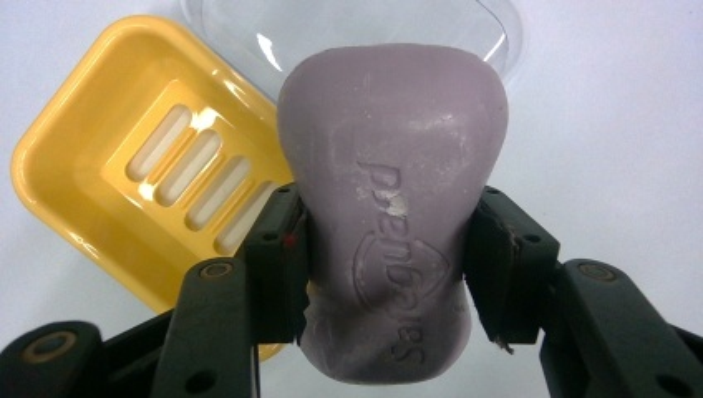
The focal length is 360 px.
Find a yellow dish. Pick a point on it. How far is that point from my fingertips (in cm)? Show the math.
Where the fingertips would meet: pixel (382, 223), depth ≈ 11.4 cm
Yellow dish: pixel (150, 168), depth ≈ 16.4 cm
Ahead = object depth − fingertip depth = 16.4 − 11.4 = 5.0 cm
Right of the fingertips ≈ -10.2 cm
Down from the fingertips ≈ -2.2 cm
Straight-line distance = √(ahead² + right² + down²) = √(5.0² + (-10.2)² + (-2.2)²) = 11.6 cm
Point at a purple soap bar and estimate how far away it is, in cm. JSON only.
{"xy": [393, 108], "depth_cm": 6.7}
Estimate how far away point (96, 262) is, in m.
0.141
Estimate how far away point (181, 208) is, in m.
0.166
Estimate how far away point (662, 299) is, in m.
0.181
